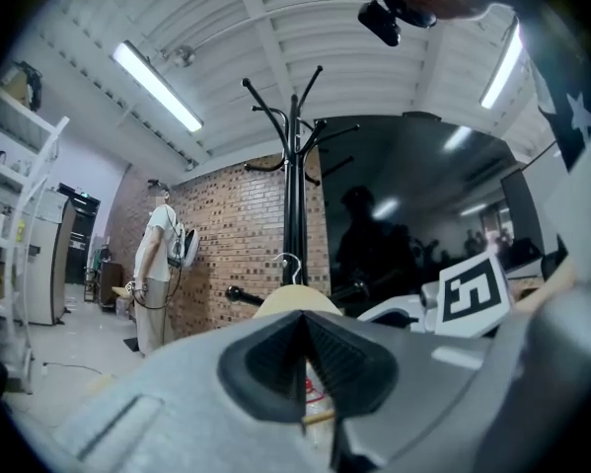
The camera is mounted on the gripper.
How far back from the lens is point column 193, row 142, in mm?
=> 1530
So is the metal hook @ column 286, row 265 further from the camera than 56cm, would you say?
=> no
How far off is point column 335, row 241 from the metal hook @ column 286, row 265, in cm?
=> 17.3
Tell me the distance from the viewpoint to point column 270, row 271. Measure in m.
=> 1.179
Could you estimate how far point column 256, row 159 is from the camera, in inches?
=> 60.1
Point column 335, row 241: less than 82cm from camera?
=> yes
